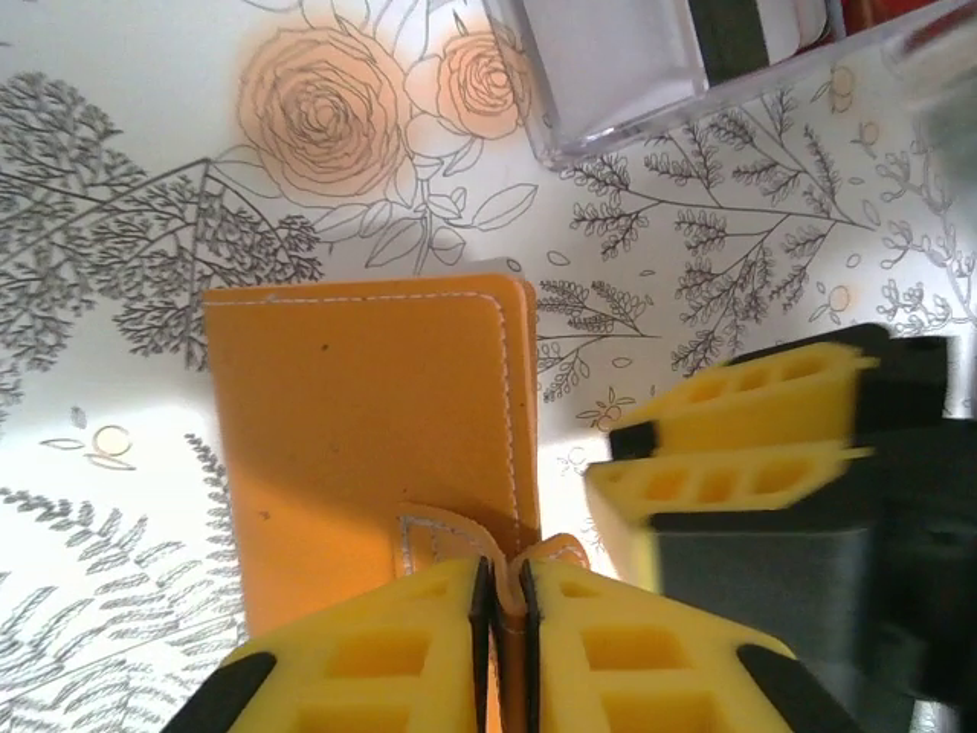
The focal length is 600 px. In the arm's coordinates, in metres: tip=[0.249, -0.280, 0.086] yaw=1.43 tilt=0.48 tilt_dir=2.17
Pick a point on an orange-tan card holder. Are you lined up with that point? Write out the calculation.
Orange-tan card holder: pixel (359, 426)
Where the gripper would land: (505, 585)
Offset right in the image ≈ -0.017 m
Offset up in the image ≈ 0.021 m
Image right, in the arm's axes = (cos(yaw), sin(yaw)) = (cos(1.43), sin(1.43)) = (0.140, 0.990)
Image up, in the arm's axes = (-sin(yaw), cos(yaw)) = (-0.990, 0.140)
Move = offset right × image right + offset up × image up = -0.017 × (0.140, 0.990) + 0.021 × (-0.990, 0.140) = (-0.023, -0.014) m
Goal = tip + move = (0.249, -0.280) + (-0.023, -0.014) = (0.226, -0.294) m
Distance to move = √((-0.023)² + (-0.014)²) = 0.027 m
Lined up (within 0.02 m)? 0.027 ≥ 0.02, so no
